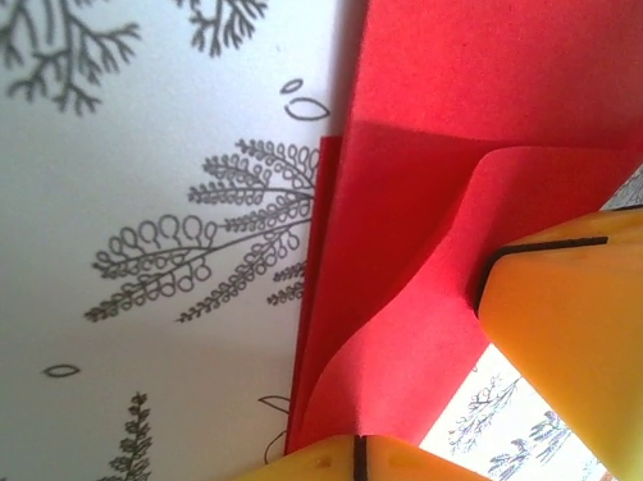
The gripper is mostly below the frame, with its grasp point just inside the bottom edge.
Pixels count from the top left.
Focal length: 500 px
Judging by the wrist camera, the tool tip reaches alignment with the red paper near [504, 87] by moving up.
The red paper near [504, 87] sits 78 mm from the camera.
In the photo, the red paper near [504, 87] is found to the right of the gripper.
